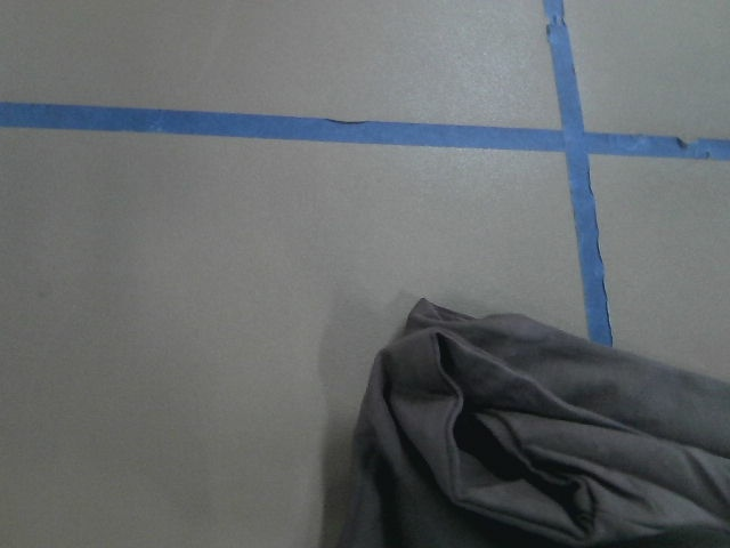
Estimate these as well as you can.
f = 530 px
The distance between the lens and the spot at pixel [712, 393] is 19.8 cm.
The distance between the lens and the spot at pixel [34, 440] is 16.9 cm.
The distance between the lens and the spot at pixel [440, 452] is 16.1 cm.
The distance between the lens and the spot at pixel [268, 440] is 17.7 cm.
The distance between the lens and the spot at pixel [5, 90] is 19.8 cm.
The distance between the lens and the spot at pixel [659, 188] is 22.1 cm.
